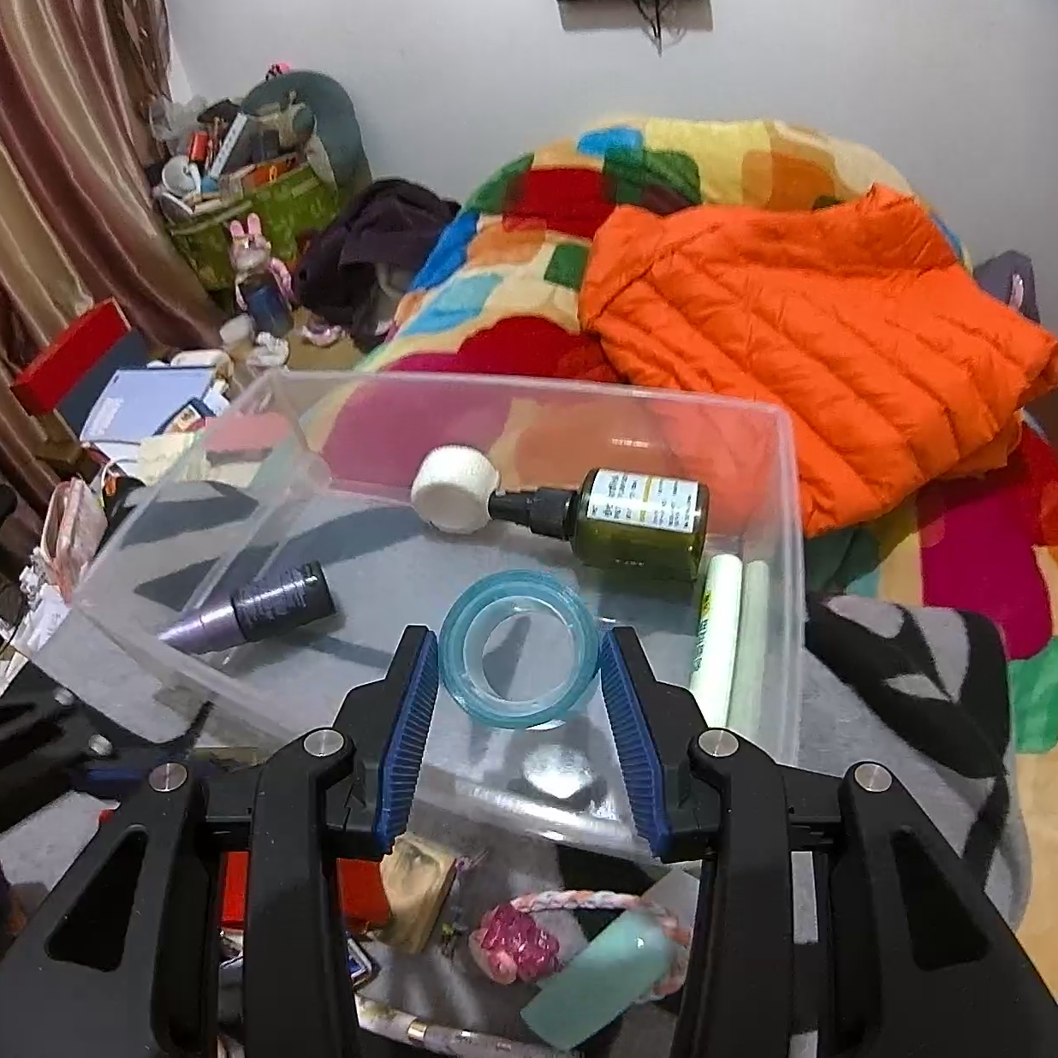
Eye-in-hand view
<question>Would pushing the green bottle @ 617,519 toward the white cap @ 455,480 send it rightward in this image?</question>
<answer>No.</answer>
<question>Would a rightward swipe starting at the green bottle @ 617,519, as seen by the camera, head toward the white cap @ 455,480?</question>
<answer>No.</answer>
